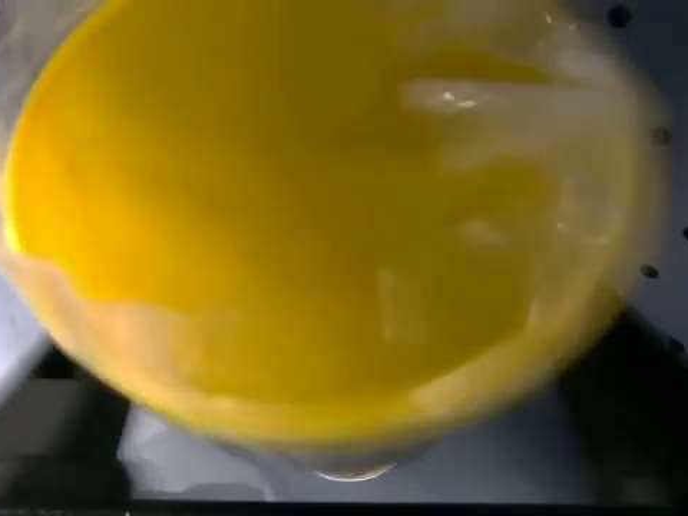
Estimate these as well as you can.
Input: How long would a straight line from the spot at (467,475) to the spot at (320,493) be, in inches? Use a full sentence.
Output: The spot at (467,475) and the spot at (320,493) sit about 2.7 in from each other.
Input: How long would a straight line from the spot at (2,314) to the spot at (681,151) be, in inches? Use a full sentence.
Output: The spot at (2,314) and the spot at (681,151) sit about 13.0 in from each other.
Input: How long would a straight line from the spot at (680,211) to the spot at (672,121) be, in inches? Use a full sentence.
Output: The spot at (680,211) and the spot at (672,121) sit about 1.2 in from each other.
Input: Range to the spot at (680,211), in inches? Use a full sentence.
Output: The distance from the camera to the spot at (680,211) is 6.3 in.
Input: How far from the camera would you say the spot at (681,151) is, in inches? Use a full sentence.
Output: Looking through the camera, the spot at (681,151) is about 5.8 in away.
Input: how far away is the spot at (2,314) from the camera in this shot
Measure in inches. Use a full sentence.
Output: The picture puts the spot at (2,314) at a depth of 10.4 in.
Input: I wonder if the spot at (320,493) is further away from the camera than the spot at (672,121). Answer yes or no.
Output: yes
